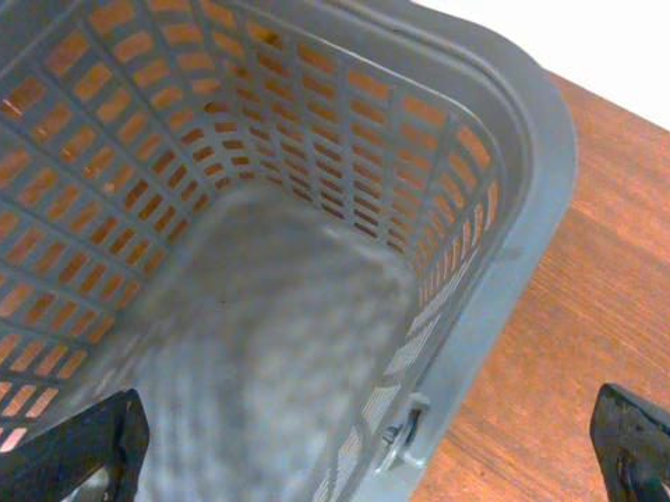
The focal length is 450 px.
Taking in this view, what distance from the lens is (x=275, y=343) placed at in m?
0.422

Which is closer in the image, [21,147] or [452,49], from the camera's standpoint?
[452,49]

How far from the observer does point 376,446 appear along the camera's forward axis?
157 mm

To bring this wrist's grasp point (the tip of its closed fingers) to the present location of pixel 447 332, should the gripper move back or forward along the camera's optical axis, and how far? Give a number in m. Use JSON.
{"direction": "forward", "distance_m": 0.063}

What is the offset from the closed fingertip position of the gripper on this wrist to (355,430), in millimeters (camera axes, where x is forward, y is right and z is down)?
(291, 11, 119)

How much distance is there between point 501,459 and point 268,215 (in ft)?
1.043

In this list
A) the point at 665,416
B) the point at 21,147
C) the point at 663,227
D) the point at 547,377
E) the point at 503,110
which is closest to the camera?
the point at 665,416

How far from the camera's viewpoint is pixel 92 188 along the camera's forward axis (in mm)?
341

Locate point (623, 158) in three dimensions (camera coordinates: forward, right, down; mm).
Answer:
(475, 320, -103)

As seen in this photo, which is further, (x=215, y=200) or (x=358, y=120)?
(x=215, y=200)

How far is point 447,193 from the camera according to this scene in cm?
29.0

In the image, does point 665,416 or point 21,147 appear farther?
point 21,147

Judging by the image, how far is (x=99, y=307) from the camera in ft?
1.341

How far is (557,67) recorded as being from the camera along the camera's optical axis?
1.706 feet

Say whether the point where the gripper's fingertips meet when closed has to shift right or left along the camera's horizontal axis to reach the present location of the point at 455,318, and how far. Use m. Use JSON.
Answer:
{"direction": "right", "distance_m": 0.036}

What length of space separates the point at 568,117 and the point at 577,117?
37.4 cm

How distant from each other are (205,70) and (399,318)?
0.860 feet

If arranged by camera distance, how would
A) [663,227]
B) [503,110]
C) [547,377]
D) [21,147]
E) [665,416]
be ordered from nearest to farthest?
1. [665,416]
2. [503,110]
3. [21,147]
4. [547,377]
5. [663,227]

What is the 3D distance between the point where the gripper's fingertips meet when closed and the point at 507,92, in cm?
16.3

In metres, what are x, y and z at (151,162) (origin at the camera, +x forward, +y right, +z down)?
(0.384, -0.149, -0.072)

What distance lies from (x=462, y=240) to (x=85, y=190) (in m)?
0.266

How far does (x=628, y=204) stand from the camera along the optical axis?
1.496ft

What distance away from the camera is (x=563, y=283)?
43.6 centimetres

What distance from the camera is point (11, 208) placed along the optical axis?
290 mm

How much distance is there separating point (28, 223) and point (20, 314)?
0.075 m

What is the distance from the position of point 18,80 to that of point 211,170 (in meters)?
0.203

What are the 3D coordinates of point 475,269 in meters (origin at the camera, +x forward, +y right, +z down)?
(0.170, 0.054, 0.007)
